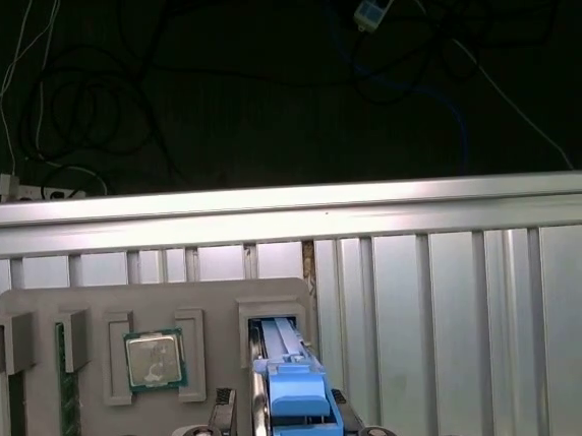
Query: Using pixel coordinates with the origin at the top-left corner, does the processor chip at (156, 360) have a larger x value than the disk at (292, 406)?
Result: no
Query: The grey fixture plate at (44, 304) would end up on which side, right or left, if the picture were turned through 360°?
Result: left
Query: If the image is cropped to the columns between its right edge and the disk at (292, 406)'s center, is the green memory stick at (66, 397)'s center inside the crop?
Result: no
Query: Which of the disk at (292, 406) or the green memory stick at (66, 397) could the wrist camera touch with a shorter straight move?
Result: the disk
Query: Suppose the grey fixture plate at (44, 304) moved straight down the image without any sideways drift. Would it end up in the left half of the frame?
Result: yes
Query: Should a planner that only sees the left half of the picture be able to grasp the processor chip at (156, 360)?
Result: yes
